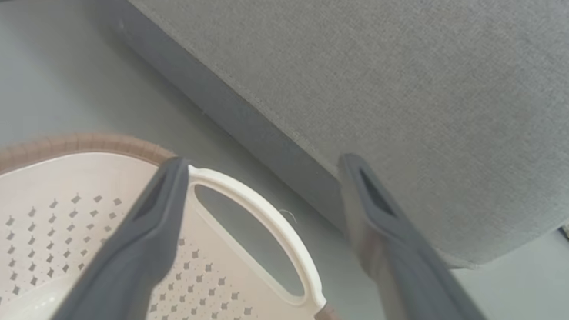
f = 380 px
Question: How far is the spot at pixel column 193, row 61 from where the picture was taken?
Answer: 37.1 centimetres

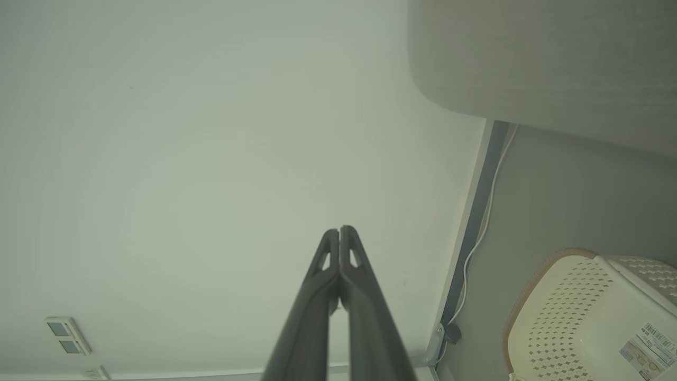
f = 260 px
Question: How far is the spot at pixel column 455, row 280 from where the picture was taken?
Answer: 88.1 centimetres

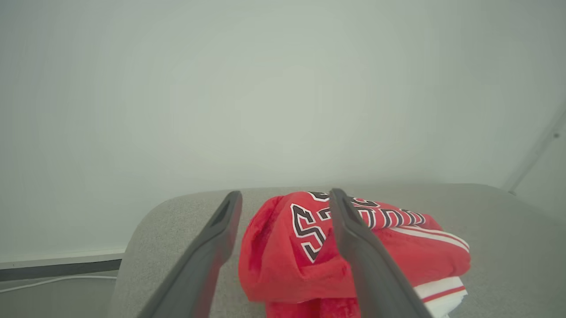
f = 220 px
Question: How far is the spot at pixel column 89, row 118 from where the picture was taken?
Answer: 38.1 centimetres

